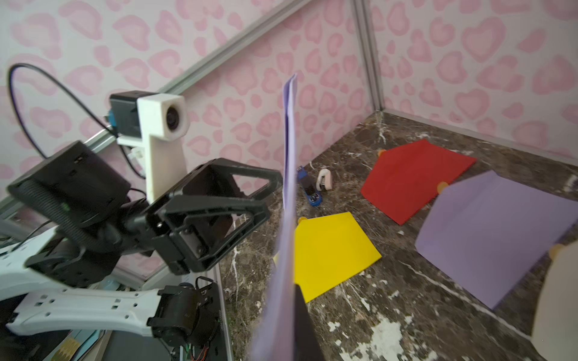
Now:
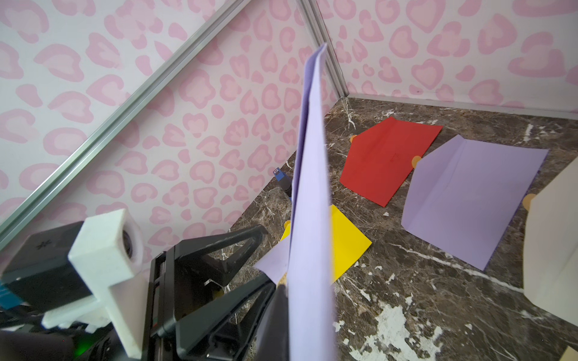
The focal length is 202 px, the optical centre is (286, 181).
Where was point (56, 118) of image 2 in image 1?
[119, 79]
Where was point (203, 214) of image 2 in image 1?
hidden
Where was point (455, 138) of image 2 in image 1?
[487, 173]
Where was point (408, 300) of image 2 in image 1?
[408, 319]
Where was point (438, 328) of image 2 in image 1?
[433, 352]
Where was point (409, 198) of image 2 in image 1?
[428, 222]
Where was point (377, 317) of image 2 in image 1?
[373, 327]
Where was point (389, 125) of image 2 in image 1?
[421, 147]
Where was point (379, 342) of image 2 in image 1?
[371, 351]
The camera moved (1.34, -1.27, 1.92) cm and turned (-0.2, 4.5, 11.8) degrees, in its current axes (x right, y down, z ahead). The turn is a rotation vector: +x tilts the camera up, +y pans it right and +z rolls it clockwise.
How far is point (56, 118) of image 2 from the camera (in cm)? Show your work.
In image 1: (119, 79)
Lens distortion: small, but non-square pixels can throw off triangulation
Depth by eye ≈ 41.0 cm
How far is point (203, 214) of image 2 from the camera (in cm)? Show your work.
In image 1: hidden, so can't triangulate
Depth by eye ≈ 65.6 cm
